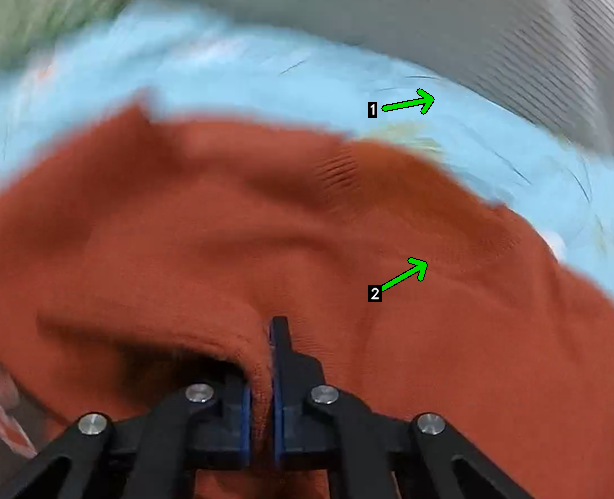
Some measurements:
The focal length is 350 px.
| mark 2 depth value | 0.22 m |
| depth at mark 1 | 0.37 m |
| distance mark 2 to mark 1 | 0.26 m |
